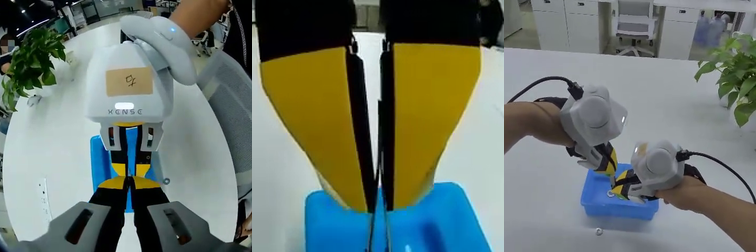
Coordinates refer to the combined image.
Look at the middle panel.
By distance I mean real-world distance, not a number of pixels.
| range the point at column 364, row 202 to the point at column 490, row 113 | 397 mm |
| farther from lens, the point at column 364, row 202 or the point at column 338, row 251 | the point at column 338, row 251 |
| the point at column 454, row 126 vs the point at column 275, row 130 farther | the point at column 275, row 130 |
| lens-to-point at column 490, row 113 distance | 403 mm |
| more remote of the point at column 420, row 139 and the point at column 466, row 250 | the point at column 466, row 250 |
| direct distance the point at column 454, row 126–the point at column 275, row 130 | 286 mm |
| measured distance the point at column 420, row 139 to the point at column 466, row 250 | 141 mm |
